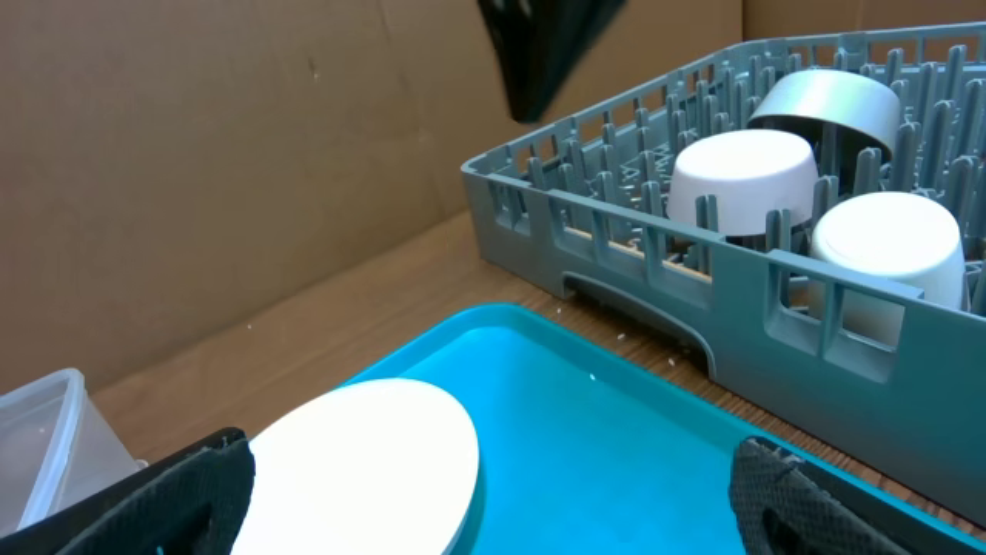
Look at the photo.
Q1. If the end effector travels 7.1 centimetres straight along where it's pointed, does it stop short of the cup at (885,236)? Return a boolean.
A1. true

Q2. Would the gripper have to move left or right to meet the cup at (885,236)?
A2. right

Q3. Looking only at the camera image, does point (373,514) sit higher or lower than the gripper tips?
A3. lower

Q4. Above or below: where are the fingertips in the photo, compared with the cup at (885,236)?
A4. below

